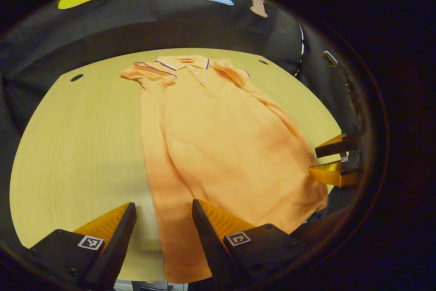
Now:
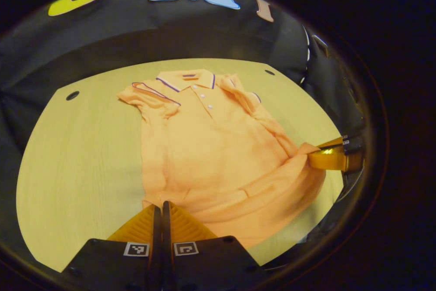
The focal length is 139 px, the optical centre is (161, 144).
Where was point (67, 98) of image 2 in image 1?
[71, 80]
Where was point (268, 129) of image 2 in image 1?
[258, 99]
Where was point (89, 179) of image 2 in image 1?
[89, 138]
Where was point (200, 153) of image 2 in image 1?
[195, 112]
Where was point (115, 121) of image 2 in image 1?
[117, 92]
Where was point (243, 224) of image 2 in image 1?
[245, 176]
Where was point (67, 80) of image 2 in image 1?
[71, 66]
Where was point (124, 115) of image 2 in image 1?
[126, 87]
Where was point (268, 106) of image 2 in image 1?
[259, 84]
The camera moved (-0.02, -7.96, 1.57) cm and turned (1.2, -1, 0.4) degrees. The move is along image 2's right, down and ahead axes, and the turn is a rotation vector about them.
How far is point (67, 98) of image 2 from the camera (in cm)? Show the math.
Match in image 1: (71, 80)
Lens distortion: too large to triangulate
Depth by eye ≈ 40.8 cm
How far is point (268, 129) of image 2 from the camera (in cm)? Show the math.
Match in image 1: (258, 99)
Lens distortion: too large to triangulate
Depth by eye ≈ 24.2 cm
